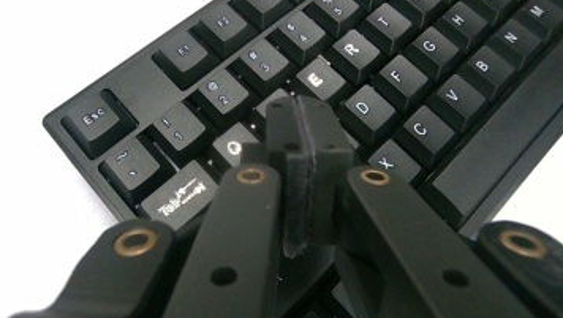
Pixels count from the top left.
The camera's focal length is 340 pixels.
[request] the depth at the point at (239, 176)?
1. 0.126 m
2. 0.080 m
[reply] 2
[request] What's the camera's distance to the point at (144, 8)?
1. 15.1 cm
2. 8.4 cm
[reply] 1
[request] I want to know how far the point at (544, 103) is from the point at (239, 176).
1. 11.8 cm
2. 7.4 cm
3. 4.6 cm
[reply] 1
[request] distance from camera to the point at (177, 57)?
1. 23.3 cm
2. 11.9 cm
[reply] 2
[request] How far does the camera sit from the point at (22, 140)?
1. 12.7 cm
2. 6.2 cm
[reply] 1
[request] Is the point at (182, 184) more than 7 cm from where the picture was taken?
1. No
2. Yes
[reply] 2
